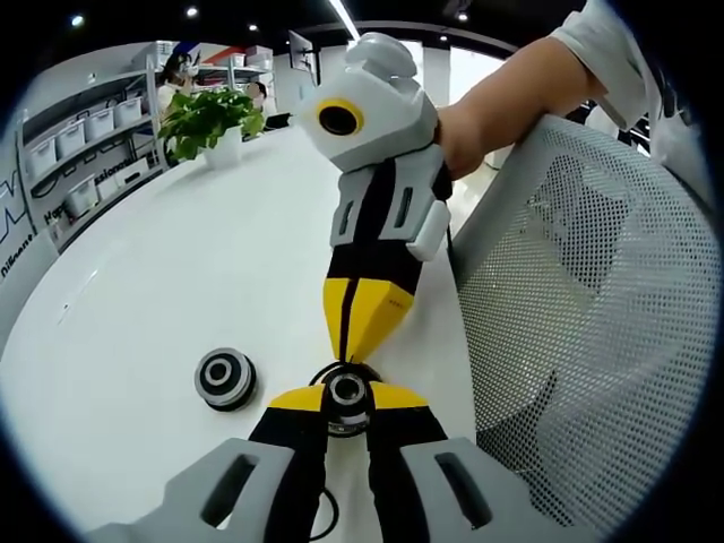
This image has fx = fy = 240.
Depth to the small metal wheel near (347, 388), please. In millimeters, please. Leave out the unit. 125
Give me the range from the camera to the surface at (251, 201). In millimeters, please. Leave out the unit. 371
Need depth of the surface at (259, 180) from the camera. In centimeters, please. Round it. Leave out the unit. 46
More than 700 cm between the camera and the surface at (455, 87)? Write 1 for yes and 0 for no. 0
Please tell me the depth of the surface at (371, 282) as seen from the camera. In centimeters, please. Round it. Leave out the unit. 13
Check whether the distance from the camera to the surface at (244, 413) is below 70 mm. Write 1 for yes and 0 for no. 0
